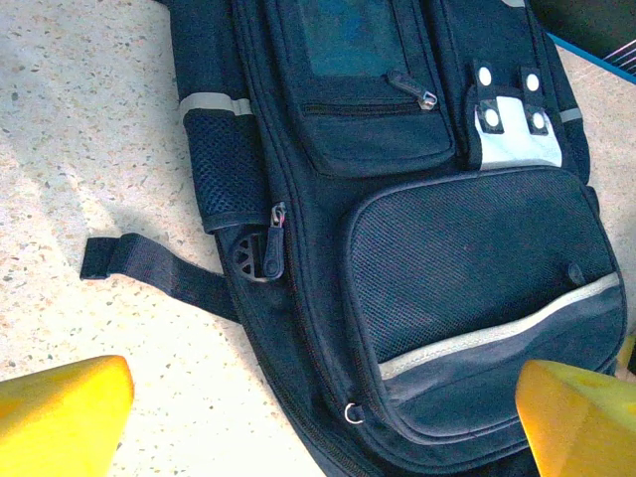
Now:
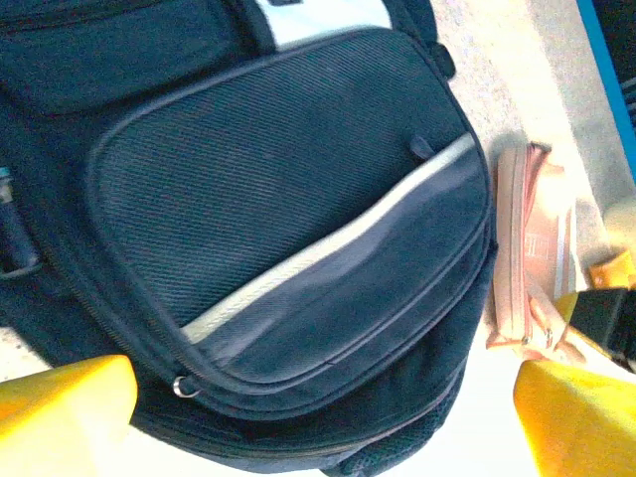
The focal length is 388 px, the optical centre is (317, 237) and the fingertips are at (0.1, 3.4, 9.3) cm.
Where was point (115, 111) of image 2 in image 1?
[374, 186]
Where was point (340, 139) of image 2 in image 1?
[515, 249]
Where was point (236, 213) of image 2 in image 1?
[433, 285]
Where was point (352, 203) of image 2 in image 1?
[515, 305]
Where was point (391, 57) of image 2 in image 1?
[561, 192]
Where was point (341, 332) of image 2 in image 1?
[485, 411]
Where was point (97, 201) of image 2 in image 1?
[350, 248]
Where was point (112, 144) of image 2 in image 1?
[368, 209]
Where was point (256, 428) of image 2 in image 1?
[393, 472]
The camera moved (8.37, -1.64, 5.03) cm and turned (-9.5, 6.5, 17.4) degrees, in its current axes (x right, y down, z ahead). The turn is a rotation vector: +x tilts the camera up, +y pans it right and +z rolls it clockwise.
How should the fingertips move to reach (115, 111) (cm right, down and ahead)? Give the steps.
Same point in image 1: (374, 186)
Lens distortion: small
Corrected for the turn = (374, 186) rotated by (9.5, -6.5, -17.4) degrees = (303, 111)
Parallax in x = 303 − 115 = 188 px
Pixels from centre = 303 − 317 = -14 px
Depth = (focal length × move right − pixels from centre × move ahead) ÷ parallax = (388 × 8.37 − (-14) × 5.03) ÷ 188 = (3247.56 − (-70.42)) ÷ 188 = 3317.98 ÷ 188 = 17.6 cm
Right of the camera = (x − centre x) × depth ÷ focal length = (115 − 317) × 17.6 ÷ 388 = -9.2 cm
Down from the camera = (y − centre y) × depth ÷ focal length = (111 − 237) × 17.6 ÷ 388 = -5.7 cm
Offset = (right, down, depth) − fingertips = (-9.2, -5.7, 17.6) − (0.1, 3.4, 9.3) = (-9.3, -9.1, 8.3) cm
Would closing now pinch that exact spot? no
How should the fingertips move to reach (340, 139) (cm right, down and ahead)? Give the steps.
Same point in image 1: (515, 249)
Lens distortion: small
Corrected for the turn = (515, 249) rotated by (9.5, -6.5, -17.4) degrees = (451, 134)
Parallax in x = 451 − 340 = 111 px
Pixels from centre = 451 − 317 = 134 px
Depth = (focal length × move right − pixels from centre × move ahead) ÷ parallax = (388 × 8.37 − 134 × 5.03) ÷ 111 = (3247.56 − 674.02) ÷ 111 = 2573.54 ÷ 111 = 23.2 cm
Right of the camera = (x − centre x) × depth ÷ focal length = (340 − 317) × 23.2 ÷ 388 = 1.4 cm
Down from the camera = (y − centre y) × depth ÷ focal length = (139 − 237) × 23.2 ÷ 388 = -5.9 cm
Offset = (right, down, depth) − fingertips = (1.4, -5.9, 23.2) − (0.1, 3.4, 9.3) = (1.3, -9.3, 13.9) cm
Would closing now pinch that exact spot? no
